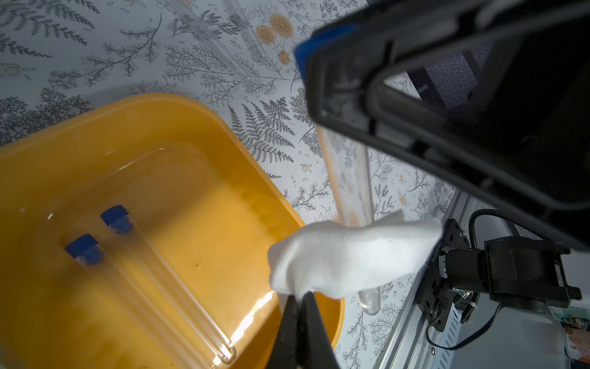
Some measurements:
Q1. my fingertips and the yellow tray seen at column 96, row 128, less than 22 cm apart? Reply YES or NO.
A1. YES

Q2. Could you estimate how far the white cloth seen at column 348, row 255 is from the fingertips of the gripper? A rough figure will do.
A2. 3 cm

